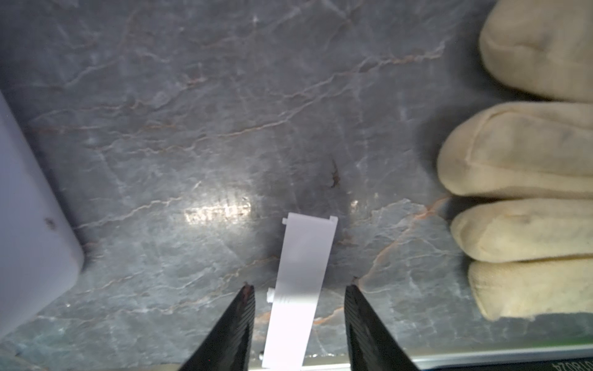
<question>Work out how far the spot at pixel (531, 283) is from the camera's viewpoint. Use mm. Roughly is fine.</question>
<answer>98 mm</answer>
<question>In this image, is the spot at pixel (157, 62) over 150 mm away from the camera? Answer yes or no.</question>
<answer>No</answer>
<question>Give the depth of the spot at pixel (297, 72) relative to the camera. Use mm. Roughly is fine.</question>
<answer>86 mm</answer>
